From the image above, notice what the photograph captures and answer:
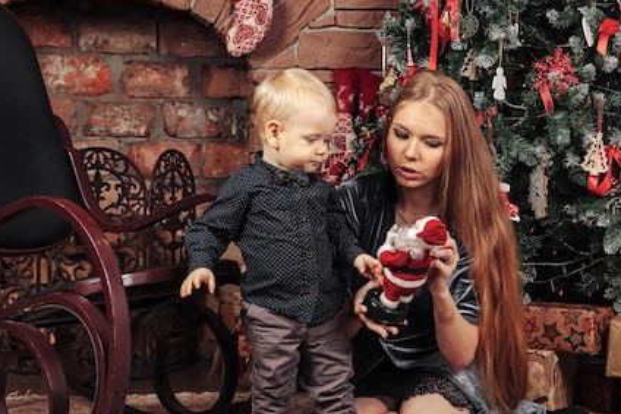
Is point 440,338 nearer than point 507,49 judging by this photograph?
Yes

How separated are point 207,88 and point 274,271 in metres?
1.59

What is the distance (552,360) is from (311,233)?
91cm

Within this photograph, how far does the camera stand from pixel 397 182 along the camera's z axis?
2440 mm

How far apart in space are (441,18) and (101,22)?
130 cm

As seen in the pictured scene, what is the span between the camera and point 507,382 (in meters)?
2.44

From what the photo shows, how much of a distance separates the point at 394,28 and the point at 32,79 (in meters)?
1.04

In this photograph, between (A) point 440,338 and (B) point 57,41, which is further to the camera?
(B) point 57,41

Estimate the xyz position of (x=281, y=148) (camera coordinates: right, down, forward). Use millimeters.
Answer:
(-60, -124, 2225)

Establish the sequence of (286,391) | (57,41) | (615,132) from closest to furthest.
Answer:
1. (286,391)
2. (615,132)
3. (57,41)

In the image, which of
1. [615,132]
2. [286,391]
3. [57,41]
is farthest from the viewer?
[57,41]

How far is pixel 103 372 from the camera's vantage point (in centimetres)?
213

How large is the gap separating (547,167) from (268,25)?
3.40 ft

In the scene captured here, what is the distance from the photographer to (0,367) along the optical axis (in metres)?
2.30

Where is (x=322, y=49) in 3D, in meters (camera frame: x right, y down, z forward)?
(0.04, -0.52, 3.45)

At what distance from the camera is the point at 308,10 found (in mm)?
3436

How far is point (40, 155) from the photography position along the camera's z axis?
2756mm

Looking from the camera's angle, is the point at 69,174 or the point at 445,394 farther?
the point at 69,174

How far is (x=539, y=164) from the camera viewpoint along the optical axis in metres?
2.84

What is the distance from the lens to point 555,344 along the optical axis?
2827 mm

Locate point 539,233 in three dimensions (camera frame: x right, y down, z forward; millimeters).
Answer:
(671, 77, 3063)

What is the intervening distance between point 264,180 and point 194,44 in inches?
60.6

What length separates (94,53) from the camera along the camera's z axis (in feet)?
11.9
